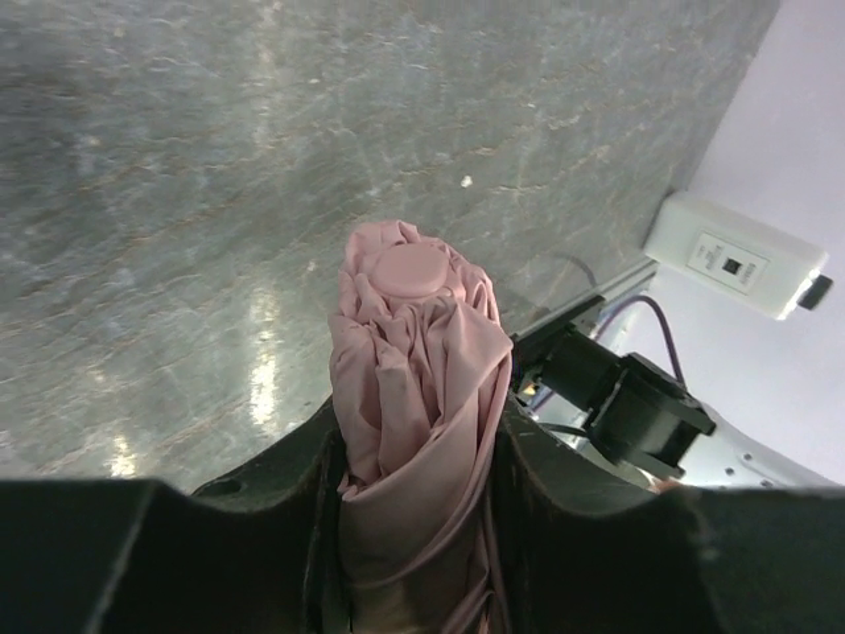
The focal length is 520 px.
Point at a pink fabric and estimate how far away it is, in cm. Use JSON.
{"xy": [420, 363], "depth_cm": 9.8}
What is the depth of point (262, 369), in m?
0.226
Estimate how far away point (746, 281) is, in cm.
53.4
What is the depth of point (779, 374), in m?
0.687
